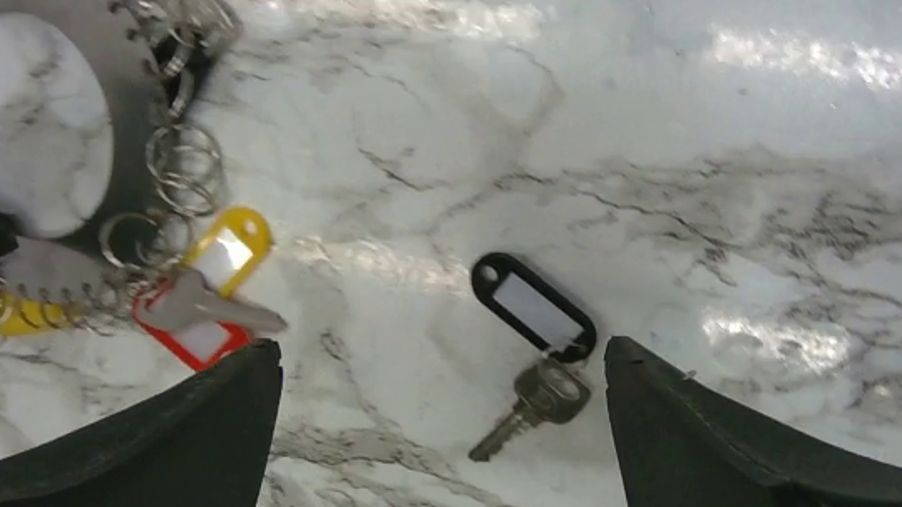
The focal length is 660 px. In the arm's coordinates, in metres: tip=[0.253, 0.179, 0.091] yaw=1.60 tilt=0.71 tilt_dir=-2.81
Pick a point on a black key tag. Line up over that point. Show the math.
Black key tag: at (507, 286)
Spot straight below the gripper: (504, 280)
Gap right in the picture ≈ 0.001 m
Gap up in the picture ≈ -0.002 m
Picture right, in the arm's axes = (cos(yaw), sin(yaw)) = (cos(1.60), sin(1.60)) = (-0.029, 1.000)
Picture up, in the arm's axes = (-sin(yaw), cos(yaw)) = (-1.000, -0.029)
Move = gap right × picture right + gap up × picture up = 0.001 × (-0.029, 1.000) + (-0.002) × (-1.000, -0.029) = (0.002, 0.001) m
Target = tip + move = (0.253, 0.179) + (0.002, 0.001) = (0.255, 0.180) m
Length of the move = √(0.002² + 0.001²) = 0.002 m
Already lined up (within 0.02 m)? 0.002 < 0.02, so yes
